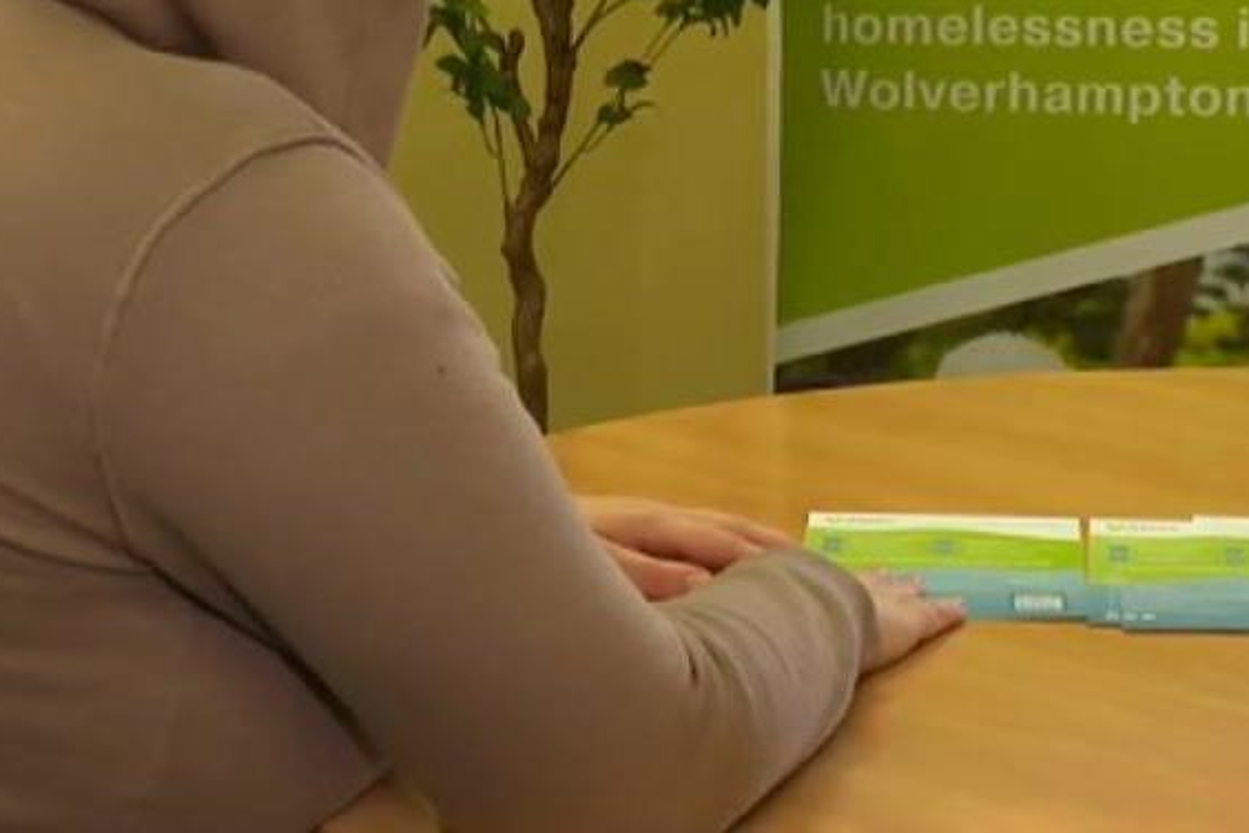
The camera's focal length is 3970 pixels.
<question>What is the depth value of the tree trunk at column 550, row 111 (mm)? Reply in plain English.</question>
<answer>Seen from the camera, the tree trunk at column 550, row 111 lies at a depth of 4091 millimeters.</answer>
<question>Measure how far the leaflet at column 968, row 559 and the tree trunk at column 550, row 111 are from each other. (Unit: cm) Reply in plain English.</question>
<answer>The estimated distance from the tree trunk at column 550, row 111 to the leaflet at column 968, row 559 is 177 centimeters.</answer>
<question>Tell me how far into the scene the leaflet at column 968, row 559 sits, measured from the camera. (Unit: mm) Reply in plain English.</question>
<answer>From where the picture was taken, the leaflet at column 968, row 559 is about 2372 millimeters away.</answer>
